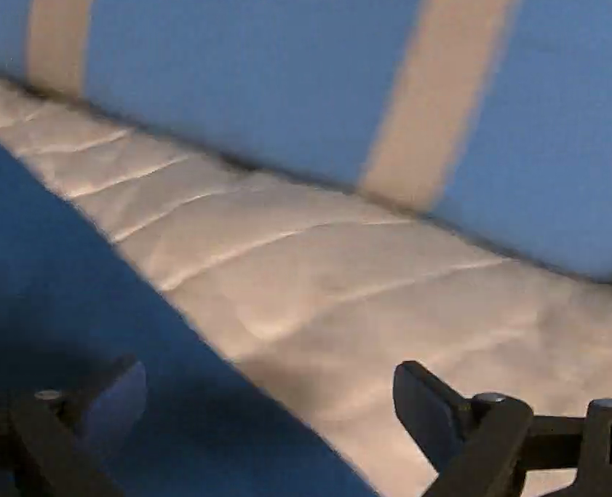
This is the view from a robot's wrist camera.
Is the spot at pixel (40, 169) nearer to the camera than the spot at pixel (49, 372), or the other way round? the spot at pixel (49, 372)
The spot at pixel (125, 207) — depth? 10.2in
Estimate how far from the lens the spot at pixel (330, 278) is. 9.5in
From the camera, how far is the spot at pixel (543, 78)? 9.7in
